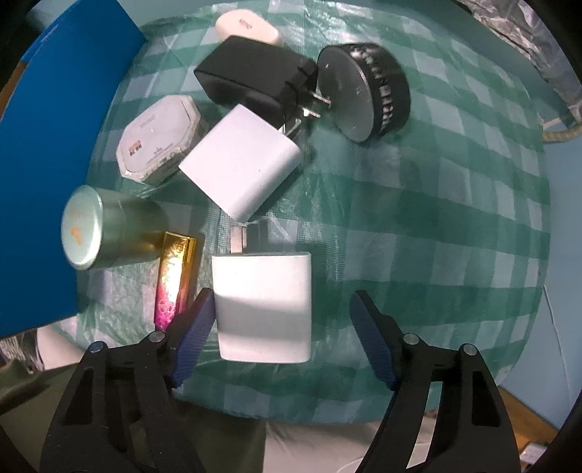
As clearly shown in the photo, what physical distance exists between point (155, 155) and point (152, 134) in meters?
0.02

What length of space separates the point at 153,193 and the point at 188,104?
0.07m

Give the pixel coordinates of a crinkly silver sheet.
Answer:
(546, 47)

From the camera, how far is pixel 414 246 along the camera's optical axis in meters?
0.13

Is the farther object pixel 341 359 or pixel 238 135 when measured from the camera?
pixel 341 359

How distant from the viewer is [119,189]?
141 mm

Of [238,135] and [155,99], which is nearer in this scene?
[238,135]

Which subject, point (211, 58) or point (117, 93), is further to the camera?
point (117, 93)

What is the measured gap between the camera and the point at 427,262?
5.01 inches

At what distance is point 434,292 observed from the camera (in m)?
0.13

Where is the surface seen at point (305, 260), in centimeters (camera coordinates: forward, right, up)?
(10.6, 1.1, -1.2)

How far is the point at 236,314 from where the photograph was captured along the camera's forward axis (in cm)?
10.6

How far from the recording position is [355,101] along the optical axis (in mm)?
93

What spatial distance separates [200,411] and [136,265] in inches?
5.08

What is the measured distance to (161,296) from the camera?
0.13 meters

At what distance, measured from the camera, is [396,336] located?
0.07m

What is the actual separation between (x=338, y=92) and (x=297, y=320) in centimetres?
12.3

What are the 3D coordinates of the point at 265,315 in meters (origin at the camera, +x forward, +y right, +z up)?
(0.105, -0.008, -0.039)
